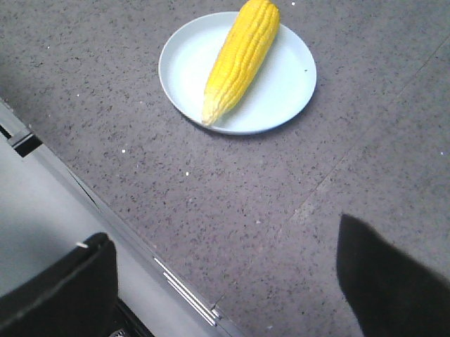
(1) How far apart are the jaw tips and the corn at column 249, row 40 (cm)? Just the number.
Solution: 31.6
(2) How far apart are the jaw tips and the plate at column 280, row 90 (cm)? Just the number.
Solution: 32.6
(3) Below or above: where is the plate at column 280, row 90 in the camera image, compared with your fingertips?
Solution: above
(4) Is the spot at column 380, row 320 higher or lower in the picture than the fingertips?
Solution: lower
